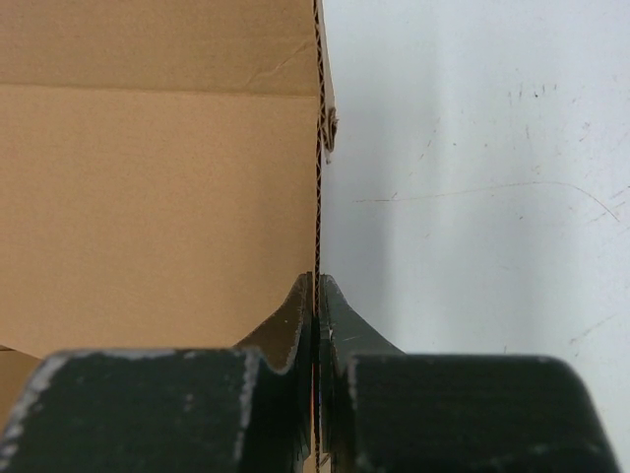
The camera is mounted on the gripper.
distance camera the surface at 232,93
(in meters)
0.155 meters

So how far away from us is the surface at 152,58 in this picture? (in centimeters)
15.4 centimeters

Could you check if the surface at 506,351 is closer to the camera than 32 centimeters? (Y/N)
Y

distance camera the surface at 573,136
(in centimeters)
25.7 centimeters

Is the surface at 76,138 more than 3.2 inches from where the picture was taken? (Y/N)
Y

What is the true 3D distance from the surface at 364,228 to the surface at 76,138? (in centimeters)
18.7 centimeters

